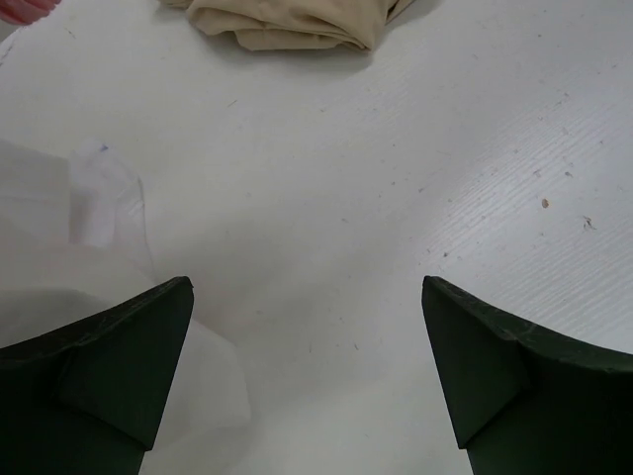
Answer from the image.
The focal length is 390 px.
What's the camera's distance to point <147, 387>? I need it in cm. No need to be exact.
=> Approximately 11 cm.
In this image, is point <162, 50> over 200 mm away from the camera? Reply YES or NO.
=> YES.
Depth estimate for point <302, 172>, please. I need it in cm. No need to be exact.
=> Approximately 30 cm.
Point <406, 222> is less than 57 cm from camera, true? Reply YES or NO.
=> YES.
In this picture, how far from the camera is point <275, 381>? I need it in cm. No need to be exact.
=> Approximately 26 cm.
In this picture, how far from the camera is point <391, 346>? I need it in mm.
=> Approximately 251 mm.
